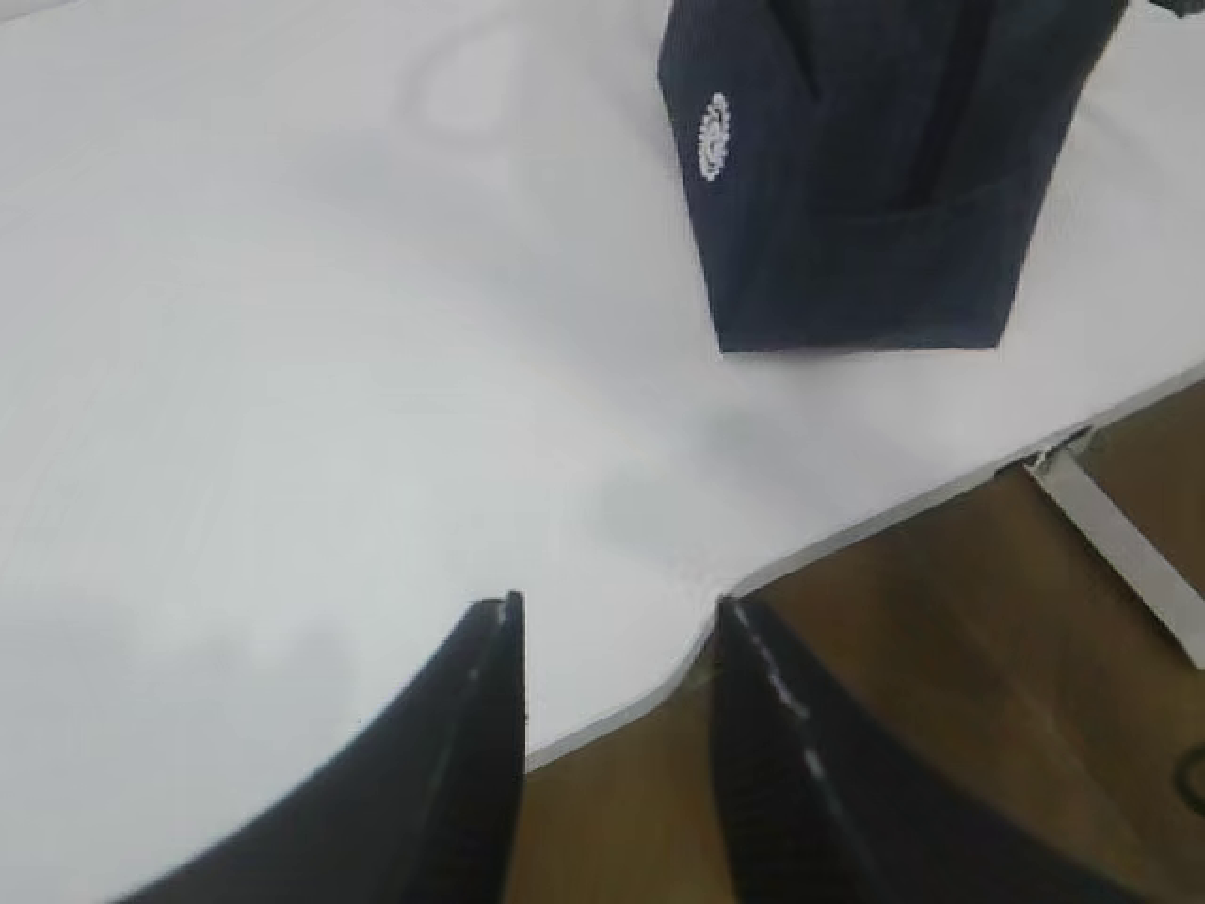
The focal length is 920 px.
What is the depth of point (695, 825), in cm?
95.2
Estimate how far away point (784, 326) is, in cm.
37.3
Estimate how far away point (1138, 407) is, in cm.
40.0
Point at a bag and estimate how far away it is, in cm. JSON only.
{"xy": [868, 142], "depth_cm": 30.7}
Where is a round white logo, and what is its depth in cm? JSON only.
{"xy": [718, 121], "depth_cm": 38.0}
